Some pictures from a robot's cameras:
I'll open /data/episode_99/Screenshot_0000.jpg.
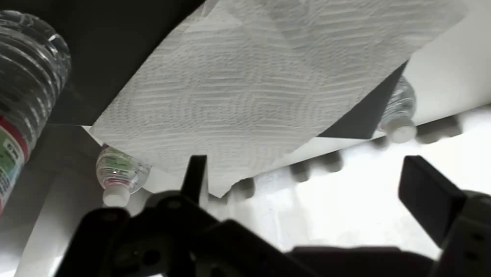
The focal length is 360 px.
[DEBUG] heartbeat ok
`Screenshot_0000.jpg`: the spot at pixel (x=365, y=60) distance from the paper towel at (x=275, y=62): 7.0 cm.
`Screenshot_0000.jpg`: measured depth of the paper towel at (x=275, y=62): 27.3 cm.
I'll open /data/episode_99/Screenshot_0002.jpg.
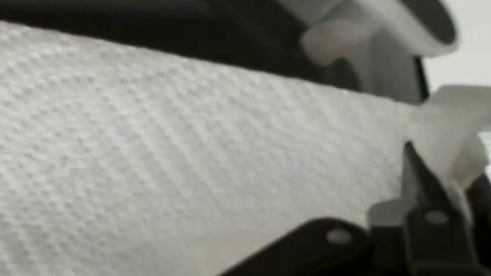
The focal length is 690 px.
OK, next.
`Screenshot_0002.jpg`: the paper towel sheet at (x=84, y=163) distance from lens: 17.6 cm.
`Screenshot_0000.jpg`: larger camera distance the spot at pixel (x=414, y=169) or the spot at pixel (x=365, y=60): The spot at pixel (x=365, y=60).
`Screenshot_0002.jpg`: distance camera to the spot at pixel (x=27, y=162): 17.9 cm.
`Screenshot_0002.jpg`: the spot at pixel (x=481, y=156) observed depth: 15.2 cm.
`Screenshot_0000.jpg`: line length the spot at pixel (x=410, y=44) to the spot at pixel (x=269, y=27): 11.0 cm.
